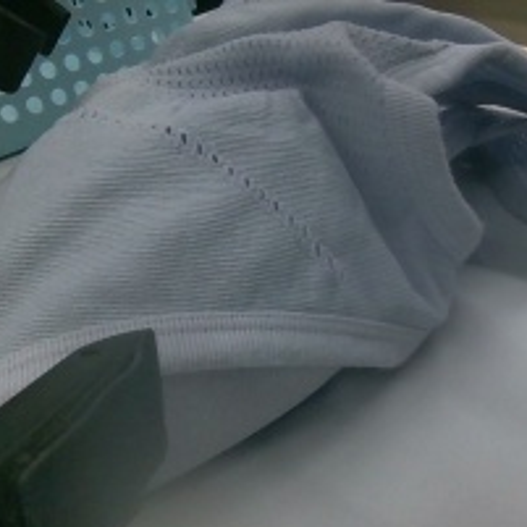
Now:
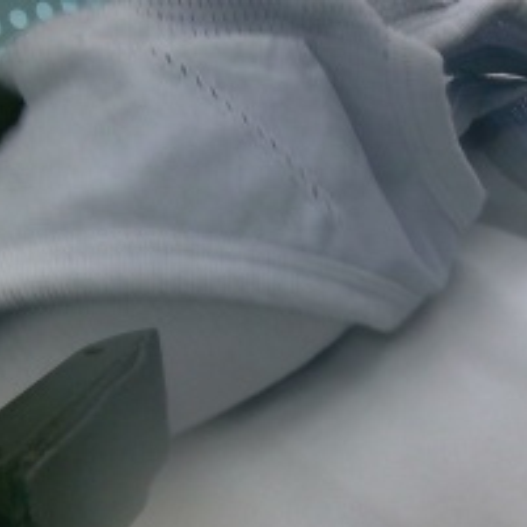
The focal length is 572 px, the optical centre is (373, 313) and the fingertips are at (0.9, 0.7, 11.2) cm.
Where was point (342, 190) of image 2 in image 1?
[343, 243]
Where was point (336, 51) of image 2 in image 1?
[333, 100]
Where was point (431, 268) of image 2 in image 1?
[432, 305]
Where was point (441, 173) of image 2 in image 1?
[439, 212]
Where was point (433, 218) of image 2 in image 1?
[433, 255]
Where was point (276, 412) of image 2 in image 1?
[283, 447]
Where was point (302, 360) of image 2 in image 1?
[307, 394]
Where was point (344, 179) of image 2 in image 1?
[345, 232]
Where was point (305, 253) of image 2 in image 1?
[311, 312]
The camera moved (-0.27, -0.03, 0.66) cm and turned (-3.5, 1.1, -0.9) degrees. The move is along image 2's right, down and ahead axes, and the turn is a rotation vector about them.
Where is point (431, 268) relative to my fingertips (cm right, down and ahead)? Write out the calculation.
Match in image 1: (432, 305)
Lens distortion: small
Without the rotation = (432, 305) rotated by (3.5, -1.1, 0.9) degrees = (421, 271)
Disparity in x = 421 - 431 = -10 px
Pixels from centre = 421 - 373 = 48 px
Depth = (focal length * move right - pixels from centre * move ahead) / disparity = (572 * (-0.27) - 48 * 0.66) / (-10) = (-154.44 - 31.68) / (-10) = -186.12 / (-10) = 18.6 cm
Right of the camera = (x - centre x) * depth / focal length = (431 - 373) * 18.6 / 572 = 1.9 cm
Down from the camera = (y - centre y) * depth / focal length = (268 - 313) * 18.6 / 572 = -1.5 cm
Offset = (right, down, depth) - fingertips = (1.9, -1.5, 18.6) - (0.9, 0.7, 11.2) = (1.0, -2.2, 7.4) cm
Between the fingers? no
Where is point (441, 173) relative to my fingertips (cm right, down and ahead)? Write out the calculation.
Match in image 1: (439, 212)
Lens distortion: small, but the point shifts too little to triangulate reliably
Depth ~ 17.2 cm
Right of the camera = (x - centre x) * depth / focal length = (441 - 373) * 17.2 / 572 = 2.0 cm
Down from the camera = (y - centre y) * depth / focal length = (173 - 313) * 17.2 / 572 = -4.2 cm
Offset = (right, down, depth) - fingertips = (2.0, -4.2, 17.2) - (0.9, 0.7, 11.2) = (1.1, -4.9, 6.0) cm
Between the fingers? no
